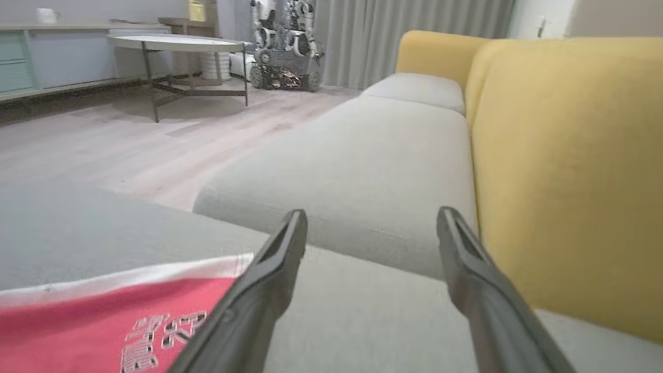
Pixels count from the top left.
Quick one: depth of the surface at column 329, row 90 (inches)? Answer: 137.6in.
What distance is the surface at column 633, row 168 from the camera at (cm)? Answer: 32.5cm.
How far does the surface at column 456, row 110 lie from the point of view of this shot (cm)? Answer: 152.2cm.
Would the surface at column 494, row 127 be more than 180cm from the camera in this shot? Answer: No.
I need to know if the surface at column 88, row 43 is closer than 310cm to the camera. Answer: Yes.
